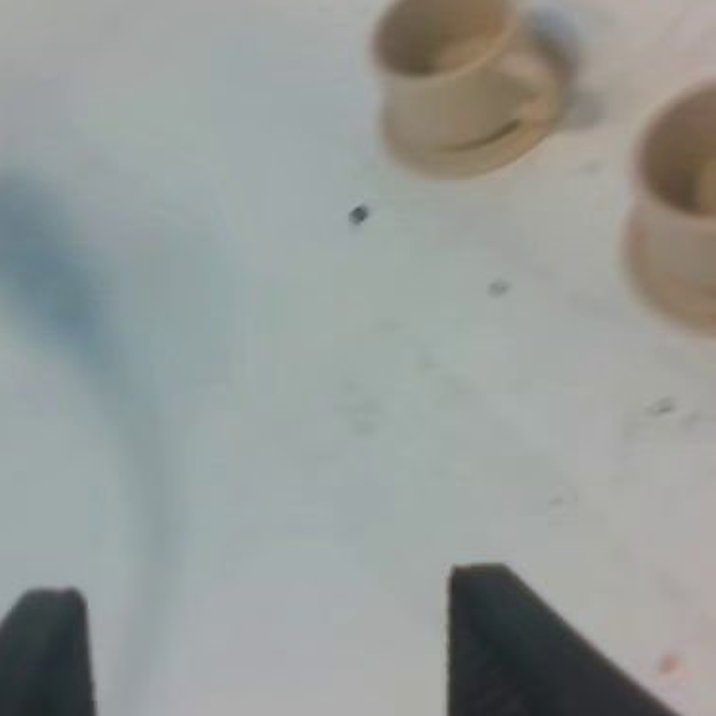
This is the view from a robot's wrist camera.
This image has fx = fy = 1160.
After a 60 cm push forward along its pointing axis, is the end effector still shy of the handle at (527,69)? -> No.
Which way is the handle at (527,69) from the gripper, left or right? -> Right.
